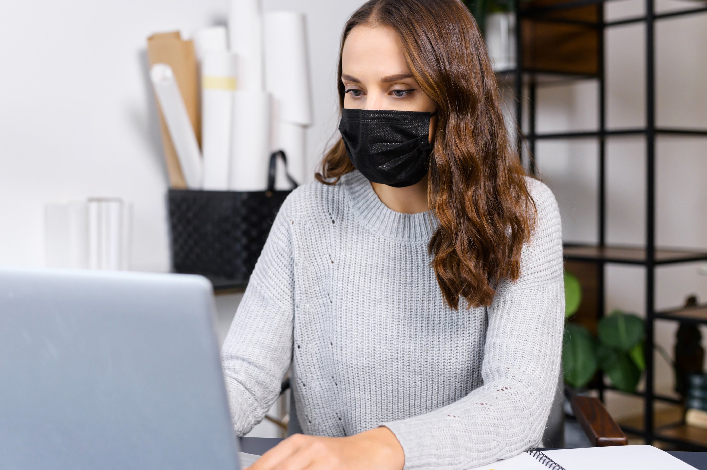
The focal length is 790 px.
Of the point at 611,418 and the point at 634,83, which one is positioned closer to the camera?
the point at 611,418

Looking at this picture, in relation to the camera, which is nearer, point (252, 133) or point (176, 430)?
point (176, 430)

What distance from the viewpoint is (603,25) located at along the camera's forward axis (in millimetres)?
2872

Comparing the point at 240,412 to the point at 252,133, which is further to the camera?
the point at 252,133

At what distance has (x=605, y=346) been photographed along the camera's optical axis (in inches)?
99.2

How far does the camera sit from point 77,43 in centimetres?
194

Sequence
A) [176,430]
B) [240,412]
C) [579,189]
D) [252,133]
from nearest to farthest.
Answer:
1. [176,430]
2. [240,412]
3. [252,133]
4. [579,189]

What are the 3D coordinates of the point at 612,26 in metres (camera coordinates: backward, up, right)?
(-2.92, 0.76, 0.94)

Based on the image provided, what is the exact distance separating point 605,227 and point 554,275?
211 centimetres

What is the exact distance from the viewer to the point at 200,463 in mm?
550

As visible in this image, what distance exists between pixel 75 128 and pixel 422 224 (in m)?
1.12

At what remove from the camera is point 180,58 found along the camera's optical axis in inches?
76.6

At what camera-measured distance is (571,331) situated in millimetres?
2447

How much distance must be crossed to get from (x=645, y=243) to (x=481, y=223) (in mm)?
1917

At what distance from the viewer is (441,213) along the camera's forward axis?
1094 mm

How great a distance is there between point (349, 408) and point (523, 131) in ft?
6.56

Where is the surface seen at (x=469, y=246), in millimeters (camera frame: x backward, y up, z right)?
(-1086, -16, 157)

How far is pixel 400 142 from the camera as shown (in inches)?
43.3

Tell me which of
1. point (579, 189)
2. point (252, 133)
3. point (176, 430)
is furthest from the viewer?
point (579, 189)

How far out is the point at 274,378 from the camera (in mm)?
1150

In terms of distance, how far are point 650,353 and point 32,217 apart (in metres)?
1.80

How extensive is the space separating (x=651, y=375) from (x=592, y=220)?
0.88m

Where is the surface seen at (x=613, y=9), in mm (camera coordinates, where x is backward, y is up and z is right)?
(-3206, 904, 1038)
